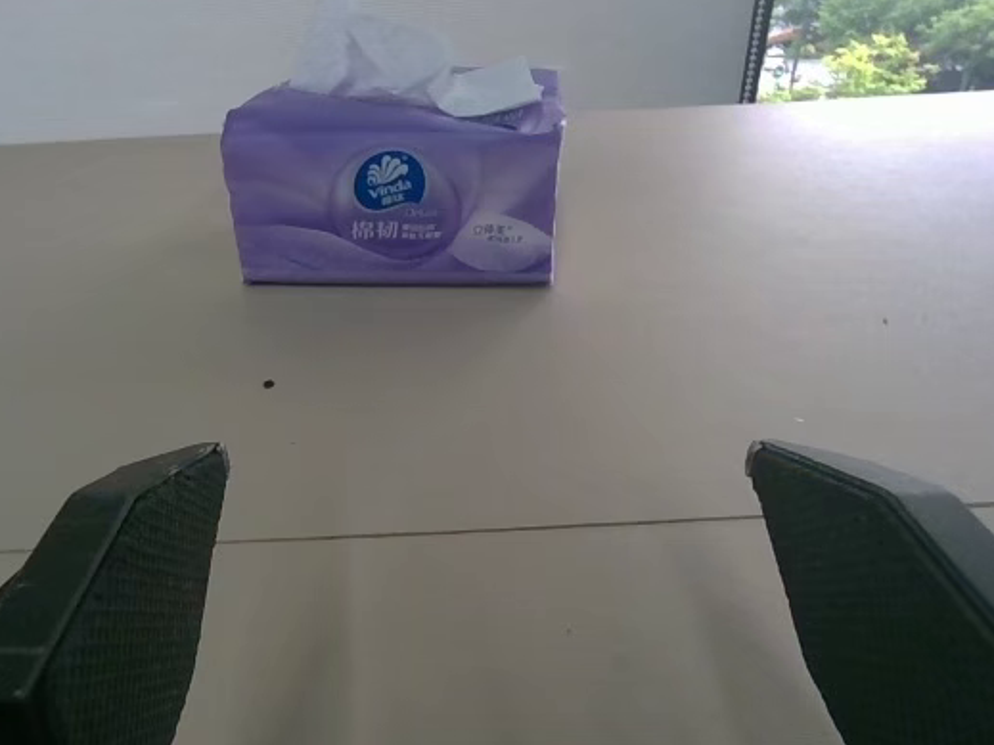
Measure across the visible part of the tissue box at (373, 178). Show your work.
Physical size ≈ 11.3 cm
Edges: (226, 178), (556, 178)
Size in pixels = 556 − 226 = 330 px
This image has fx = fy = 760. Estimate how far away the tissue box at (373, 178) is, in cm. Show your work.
Depth = focal length × physical size / size in pixels = 760 × 11.3 / 330 = 26.0 cm
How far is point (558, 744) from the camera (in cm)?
12.7
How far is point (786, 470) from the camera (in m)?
0.091
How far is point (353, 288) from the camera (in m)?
0.297
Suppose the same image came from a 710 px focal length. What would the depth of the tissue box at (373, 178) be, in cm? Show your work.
Depth = focal length × physical size / size in pixels = 710 × 11.3 / 330 = 24.3 cm
